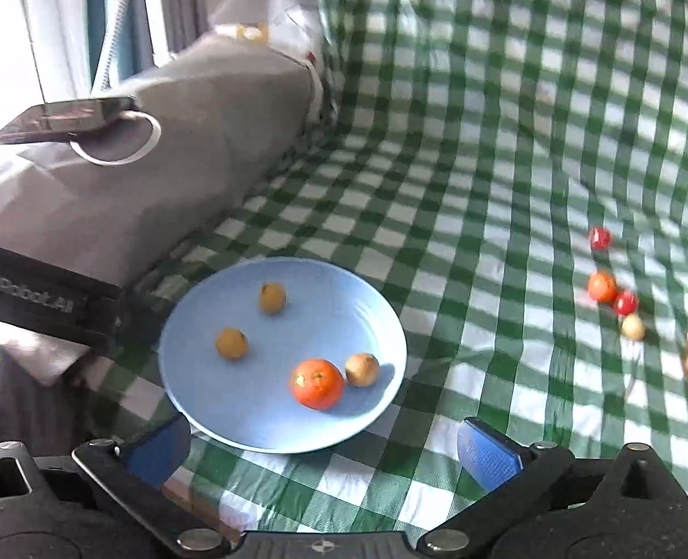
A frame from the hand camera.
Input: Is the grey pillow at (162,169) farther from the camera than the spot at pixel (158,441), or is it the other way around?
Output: The grey pillow at (162,169)
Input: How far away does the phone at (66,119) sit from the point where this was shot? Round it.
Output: Approximately 13 inches
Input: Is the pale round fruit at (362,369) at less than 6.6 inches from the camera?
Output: No
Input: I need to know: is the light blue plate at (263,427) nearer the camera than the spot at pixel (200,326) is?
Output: Yes
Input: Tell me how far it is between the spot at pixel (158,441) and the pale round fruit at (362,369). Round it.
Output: Approximately 9 inches
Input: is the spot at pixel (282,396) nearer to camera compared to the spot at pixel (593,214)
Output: Yes
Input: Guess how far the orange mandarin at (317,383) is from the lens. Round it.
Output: Approximately 12 inches
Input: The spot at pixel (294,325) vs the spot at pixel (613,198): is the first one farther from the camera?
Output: No
